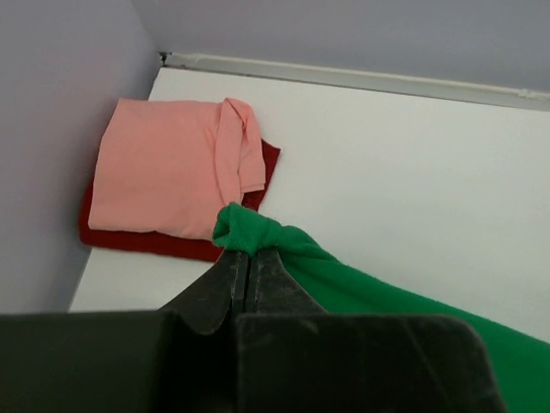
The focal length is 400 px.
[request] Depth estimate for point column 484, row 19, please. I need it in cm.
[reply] 51.4 cm
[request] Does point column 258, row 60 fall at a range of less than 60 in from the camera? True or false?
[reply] True
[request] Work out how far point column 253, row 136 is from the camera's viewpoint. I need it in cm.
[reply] 57.0 cm
